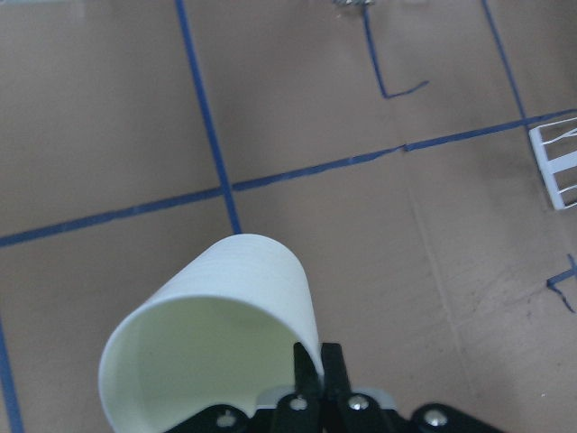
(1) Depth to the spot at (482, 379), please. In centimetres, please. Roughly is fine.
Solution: It's about 54 cm away.
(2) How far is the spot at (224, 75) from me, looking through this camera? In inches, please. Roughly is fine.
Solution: The depth is 20 in.
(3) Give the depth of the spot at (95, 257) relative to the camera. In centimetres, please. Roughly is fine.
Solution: Around 42 cm.
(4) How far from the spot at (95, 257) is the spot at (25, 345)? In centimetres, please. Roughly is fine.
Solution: Best guess: 10 cm.
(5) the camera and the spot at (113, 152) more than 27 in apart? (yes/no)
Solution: no
